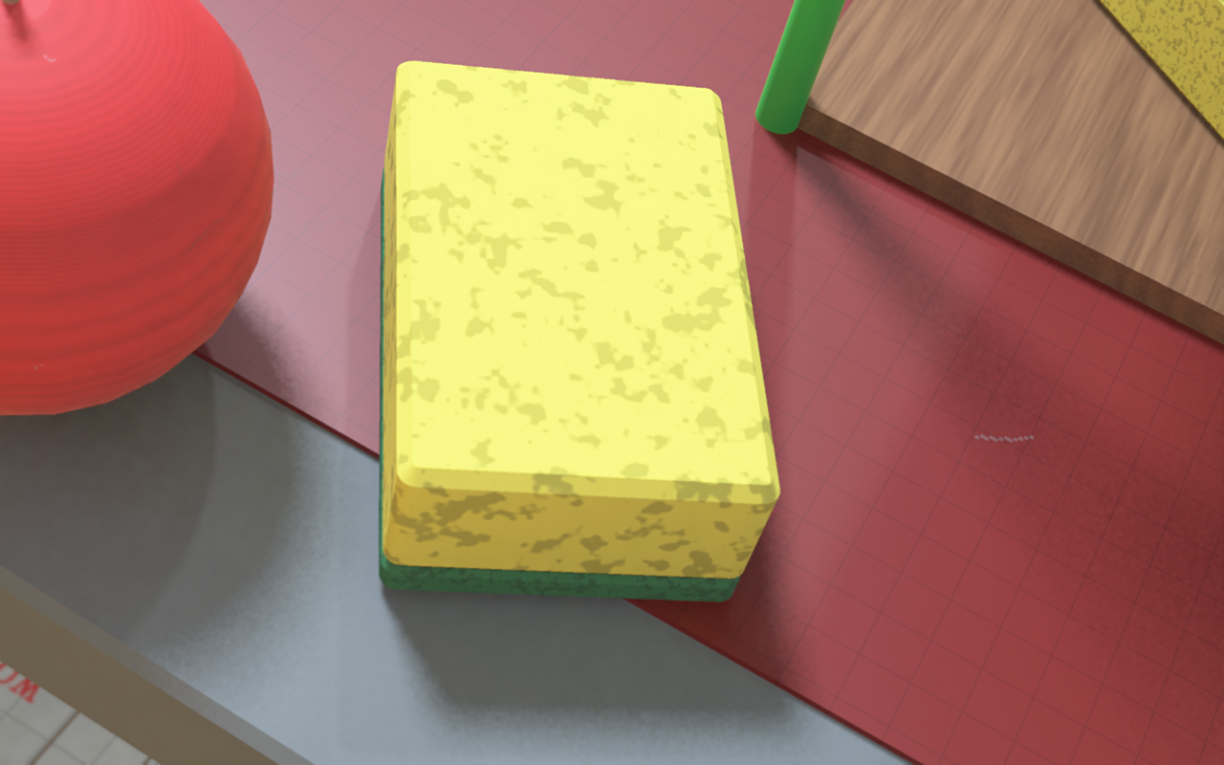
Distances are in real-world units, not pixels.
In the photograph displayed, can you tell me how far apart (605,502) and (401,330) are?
0.04 m

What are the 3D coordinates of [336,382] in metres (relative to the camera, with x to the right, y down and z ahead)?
(-0.045, 0.000, 0.297)

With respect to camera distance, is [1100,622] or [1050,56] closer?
[1100,622]

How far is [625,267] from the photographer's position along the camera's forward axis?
28.3cm

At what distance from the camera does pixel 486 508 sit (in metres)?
0.26

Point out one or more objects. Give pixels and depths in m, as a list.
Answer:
- sponge [565,341]: 0.271 m

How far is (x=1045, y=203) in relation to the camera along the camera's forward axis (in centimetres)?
34.6

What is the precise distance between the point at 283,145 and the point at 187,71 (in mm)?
76

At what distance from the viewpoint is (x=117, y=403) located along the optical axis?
288 millimetres

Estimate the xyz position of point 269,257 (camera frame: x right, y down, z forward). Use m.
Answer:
(-0.058, -0.021, 0.310)

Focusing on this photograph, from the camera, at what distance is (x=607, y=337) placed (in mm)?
274

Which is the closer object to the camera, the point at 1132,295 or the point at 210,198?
the point at 210,198

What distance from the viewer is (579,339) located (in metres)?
0.27

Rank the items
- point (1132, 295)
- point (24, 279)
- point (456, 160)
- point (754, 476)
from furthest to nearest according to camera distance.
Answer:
1. point (1132, 295)
2. point (456, 160)
3. point (754, 476)
4. point (24, 279)

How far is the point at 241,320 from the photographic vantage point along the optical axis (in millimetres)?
301

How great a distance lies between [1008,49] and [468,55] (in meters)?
0.11

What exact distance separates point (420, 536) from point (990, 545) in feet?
0.32

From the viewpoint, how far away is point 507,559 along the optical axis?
0.27 metres
